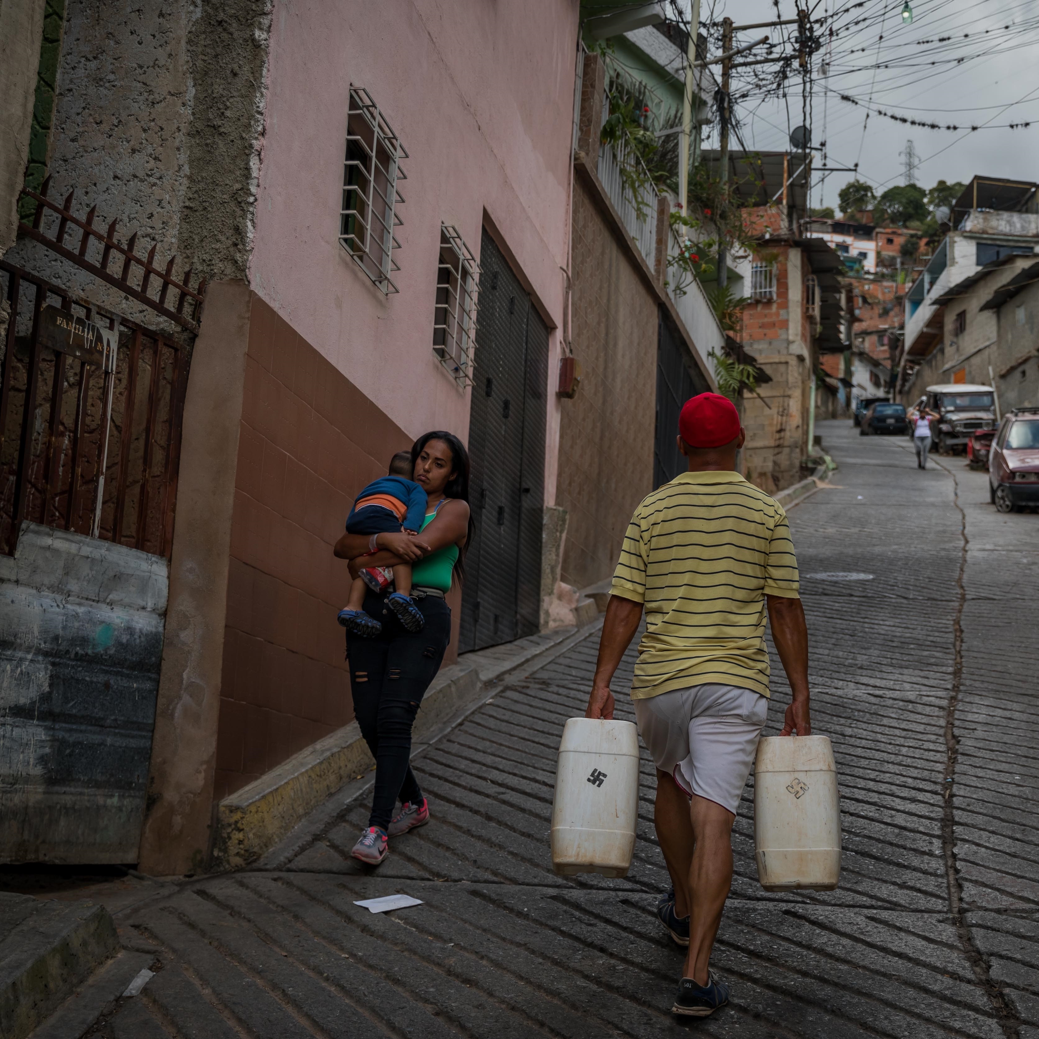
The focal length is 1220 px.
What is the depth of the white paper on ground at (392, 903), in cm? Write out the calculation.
Edge pixels: (353, 902), (422, 902)
True span ≈ 23.9 cm
Apparent span = 422 − 353 = 69 px
Depth = focal length × true span / apparent span = 1220 × 23.9 / 69 = 422.6 cm
